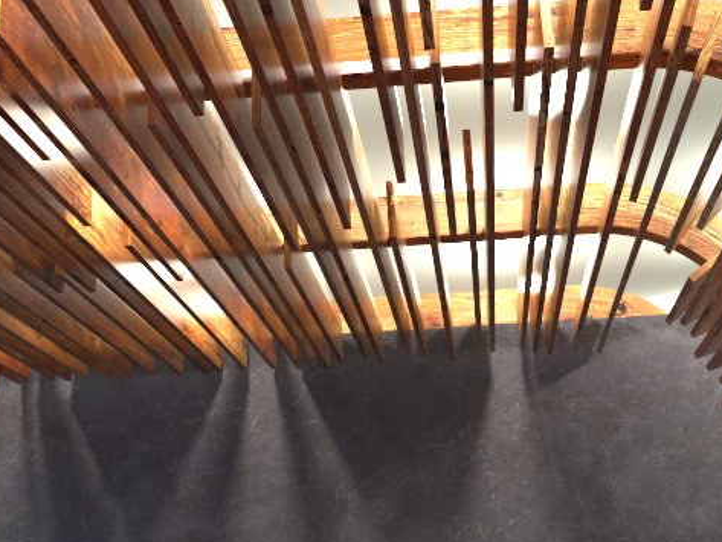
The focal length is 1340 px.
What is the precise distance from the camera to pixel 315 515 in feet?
21.9

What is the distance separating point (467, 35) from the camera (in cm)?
368

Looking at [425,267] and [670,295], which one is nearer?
[425,267]

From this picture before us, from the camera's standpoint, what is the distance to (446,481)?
6.66 m

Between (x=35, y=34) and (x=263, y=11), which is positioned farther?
(x=35, y=34)

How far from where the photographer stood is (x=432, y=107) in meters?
5.21

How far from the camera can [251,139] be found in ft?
12.5

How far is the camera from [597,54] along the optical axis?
324 cm

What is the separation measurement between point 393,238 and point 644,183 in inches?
79.8

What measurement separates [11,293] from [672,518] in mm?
3313

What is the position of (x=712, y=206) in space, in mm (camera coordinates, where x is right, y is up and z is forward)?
(1079, 199, 4123)

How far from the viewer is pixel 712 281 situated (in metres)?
4.73

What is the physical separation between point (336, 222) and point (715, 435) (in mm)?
2755

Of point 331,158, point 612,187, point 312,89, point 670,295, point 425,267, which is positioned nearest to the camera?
point 312,89

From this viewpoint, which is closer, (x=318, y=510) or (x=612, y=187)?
(x=612, y=187)

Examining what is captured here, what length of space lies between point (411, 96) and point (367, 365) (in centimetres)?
359

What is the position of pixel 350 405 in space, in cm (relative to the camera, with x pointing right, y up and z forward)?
(-5, -67, 680)

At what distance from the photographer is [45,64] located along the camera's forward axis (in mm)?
3270

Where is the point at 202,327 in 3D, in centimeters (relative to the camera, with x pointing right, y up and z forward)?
(-69, -24, 583)

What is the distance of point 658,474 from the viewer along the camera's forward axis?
6.57m

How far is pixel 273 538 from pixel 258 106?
11.7 feet

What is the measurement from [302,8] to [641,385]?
167 inches

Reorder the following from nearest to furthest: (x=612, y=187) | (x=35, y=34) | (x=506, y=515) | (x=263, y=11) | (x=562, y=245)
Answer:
(x=263, y=11), (x=35, y=34), (x=612, y=187), (x=562, y=245), (x=506, y=515)
